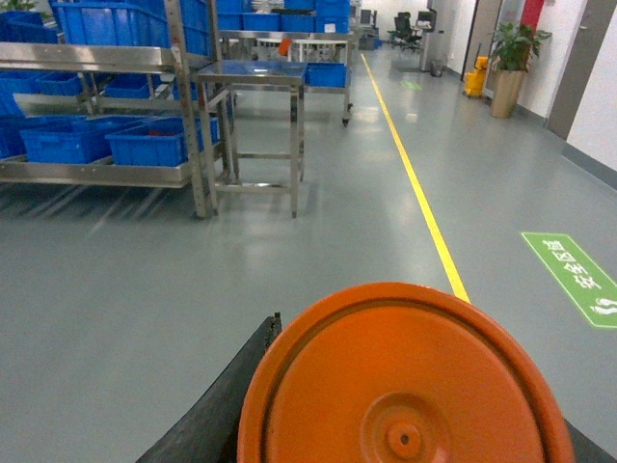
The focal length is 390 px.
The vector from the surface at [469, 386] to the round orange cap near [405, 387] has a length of 12mm.
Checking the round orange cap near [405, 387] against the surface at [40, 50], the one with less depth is the round orange cap near [405, 387].
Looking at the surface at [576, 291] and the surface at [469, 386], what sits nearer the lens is the surface at [469, 386].
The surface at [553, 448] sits 61mm from the camera.
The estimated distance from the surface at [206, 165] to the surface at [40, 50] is 857mm.
